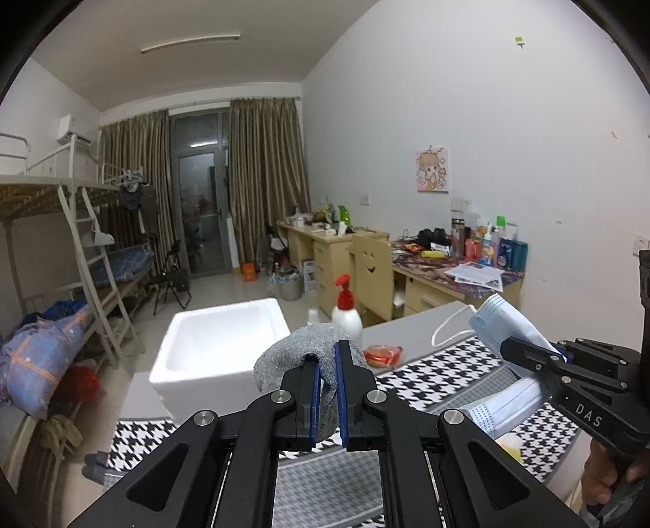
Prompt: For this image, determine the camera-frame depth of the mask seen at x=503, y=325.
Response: Approximately 0.16 meters.

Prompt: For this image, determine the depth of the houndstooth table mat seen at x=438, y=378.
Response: Approximately 0.41 meters.

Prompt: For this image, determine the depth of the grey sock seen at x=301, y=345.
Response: Approximately 0.11 meters.

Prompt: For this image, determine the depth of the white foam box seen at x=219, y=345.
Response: Approximately 0.38 meters.

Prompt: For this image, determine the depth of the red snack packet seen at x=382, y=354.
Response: Approximately 0.47 meters.

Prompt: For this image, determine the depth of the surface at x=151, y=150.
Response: Approximately 2.58 meters.

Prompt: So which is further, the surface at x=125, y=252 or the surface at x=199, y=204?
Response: The surface at x=199, y=204.

